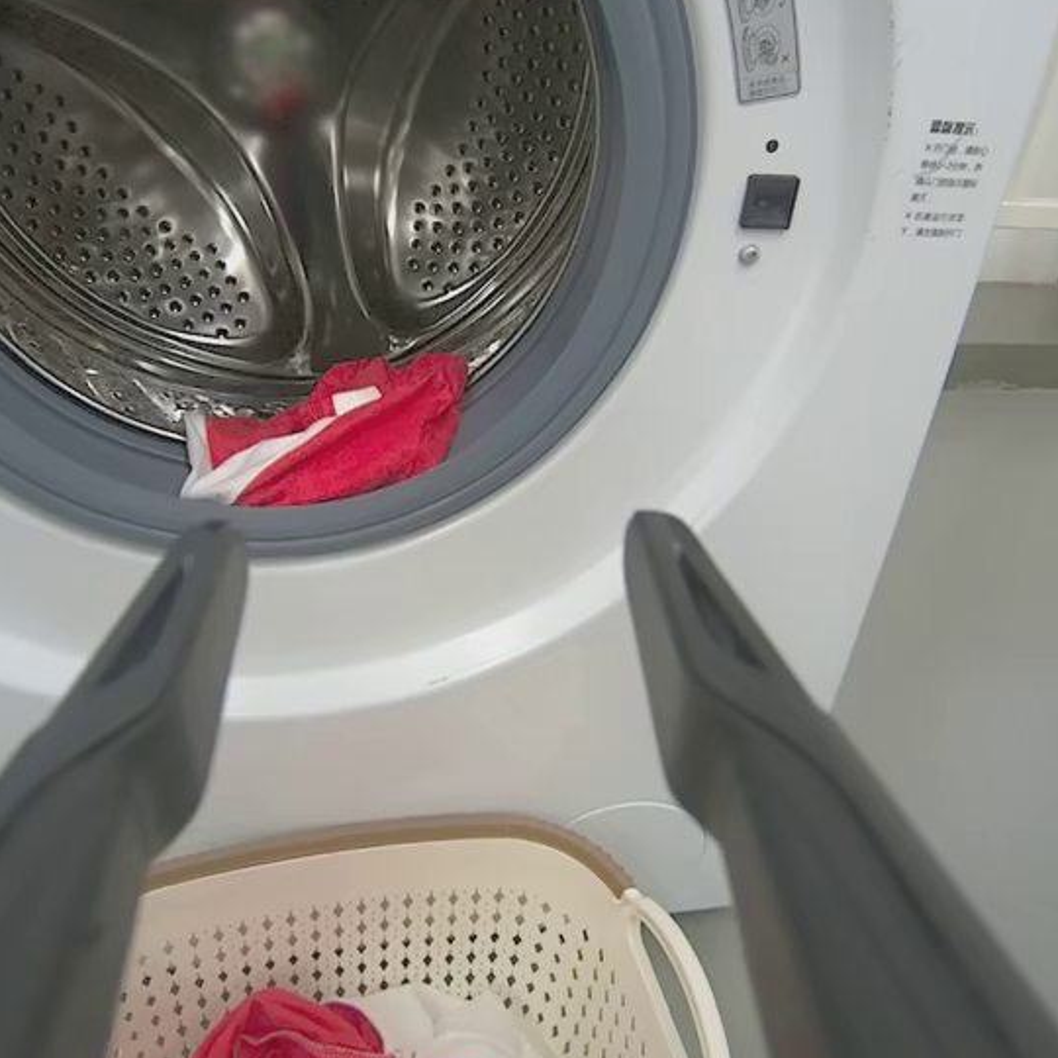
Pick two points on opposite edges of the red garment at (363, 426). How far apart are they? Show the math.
Real size: about 12.4 cm
Endpoints: (190, 458), (458, 409)
Size in pixels = sqrt((458 - 190)^2 + (458 - 409)^2) = 272 px
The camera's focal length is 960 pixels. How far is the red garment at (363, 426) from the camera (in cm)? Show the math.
Depth = focal length * real size / size in pixels = 960 * 12.4 / 272 = 43.8 cm
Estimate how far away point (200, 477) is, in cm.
42.4
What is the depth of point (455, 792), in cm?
49.0
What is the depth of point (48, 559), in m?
0.405
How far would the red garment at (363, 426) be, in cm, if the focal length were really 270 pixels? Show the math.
Depth = focal length * real size / size in pixels = 270 * 12.4 / 272 = 12.3 cm
